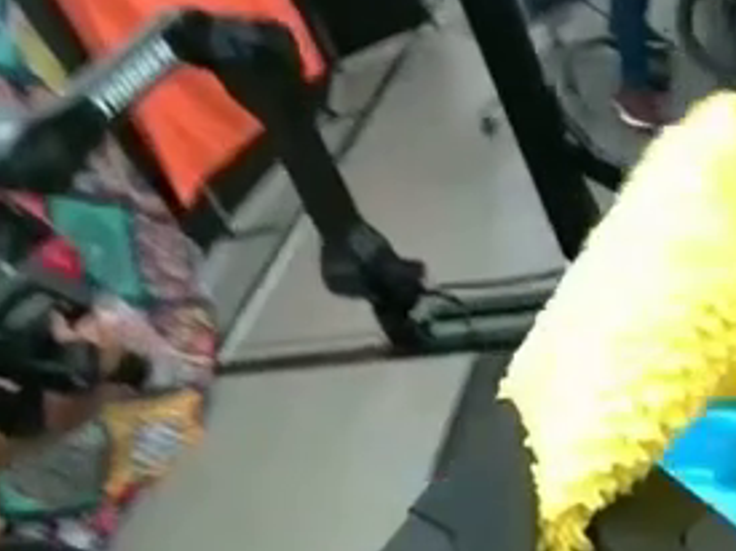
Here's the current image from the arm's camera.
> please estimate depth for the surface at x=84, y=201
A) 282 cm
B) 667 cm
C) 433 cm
A) 282 cm
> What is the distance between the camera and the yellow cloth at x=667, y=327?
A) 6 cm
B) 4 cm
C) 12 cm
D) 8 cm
D) 8 cm
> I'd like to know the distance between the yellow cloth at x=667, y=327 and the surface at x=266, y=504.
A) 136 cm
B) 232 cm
B) 232 cm
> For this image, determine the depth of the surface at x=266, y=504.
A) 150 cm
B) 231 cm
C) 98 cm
B) 231 cm
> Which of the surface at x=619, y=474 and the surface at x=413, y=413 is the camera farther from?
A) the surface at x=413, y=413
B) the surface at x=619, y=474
A) the surface at x=413, y=413
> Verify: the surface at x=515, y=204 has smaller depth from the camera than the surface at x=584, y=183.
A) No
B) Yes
A) No
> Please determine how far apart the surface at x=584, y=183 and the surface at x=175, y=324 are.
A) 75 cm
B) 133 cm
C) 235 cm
C) 235 cm
